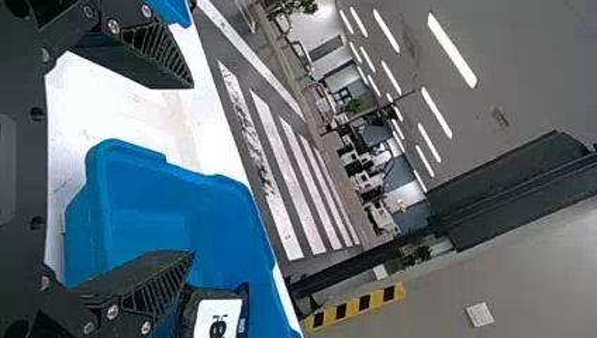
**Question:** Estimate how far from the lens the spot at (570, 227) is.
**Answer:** 1.89 meters.

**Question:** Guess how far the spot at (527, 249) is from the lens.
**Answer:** 1.94 meters.

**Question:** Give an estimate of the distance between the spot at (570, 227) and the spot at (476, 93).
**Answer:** 2.91 meters.

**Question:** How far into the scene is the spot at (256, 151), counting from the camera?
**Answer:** 3.10 meters.

